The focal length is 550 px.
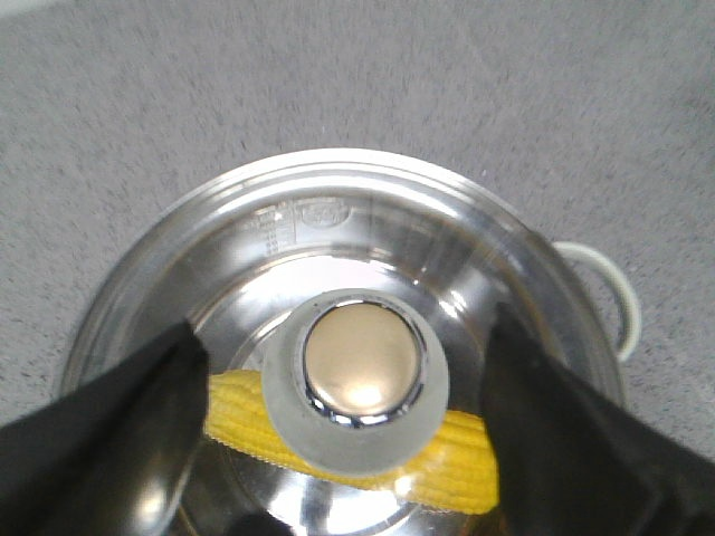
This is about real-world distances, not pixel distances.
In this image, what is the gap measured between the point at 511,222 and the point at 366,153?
79 mm

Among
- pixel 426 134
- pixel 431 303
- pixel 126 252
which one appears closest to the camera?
pixel 126 252

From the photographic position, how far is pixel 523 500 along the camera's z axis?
3.42 inches

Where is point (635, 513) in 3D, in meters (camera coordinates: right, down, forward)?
(0.033, 0.032, 0.065)

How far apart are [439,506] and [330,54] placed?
0.367 metres

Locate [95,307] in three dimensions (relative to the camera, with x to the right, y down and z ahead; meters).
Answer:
(-0.113, 0.028, 0.238)

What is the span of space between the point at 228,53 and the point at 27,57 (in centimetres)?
16.1

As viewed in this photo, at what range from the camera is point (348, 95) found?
465mm

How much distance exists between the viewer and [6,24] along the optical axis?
46.2cm

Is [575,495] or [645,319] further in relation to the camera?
[645,319]

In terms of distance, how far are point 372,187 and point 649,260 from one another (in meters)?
0.264

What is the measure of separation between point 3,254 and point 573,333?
37.2cm

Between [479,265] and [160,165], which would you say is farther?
[160,165]

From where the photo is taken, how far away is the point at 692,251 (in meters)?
0.431

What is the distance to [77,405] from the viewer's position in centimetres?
7.7

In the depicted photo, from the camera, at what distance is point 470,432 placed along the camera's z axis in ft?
0.879

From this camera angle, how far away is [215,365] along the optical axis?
12.68 inches

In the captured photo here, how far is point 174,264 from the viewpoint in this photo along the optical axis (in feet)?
0.870

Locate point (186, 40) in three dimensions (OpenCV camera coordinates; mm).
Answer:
(-147, -173, 471)

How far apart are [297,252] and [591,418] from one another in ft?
0.854

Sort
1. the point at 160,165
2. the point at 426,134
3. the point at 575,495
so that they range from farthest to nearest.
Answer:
the point at 426,134 → the point at 160,165 → the point at 575,495

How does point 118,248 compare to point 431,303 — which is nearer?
point 431,303

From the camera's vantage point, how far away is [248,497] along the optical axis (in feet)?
1.005
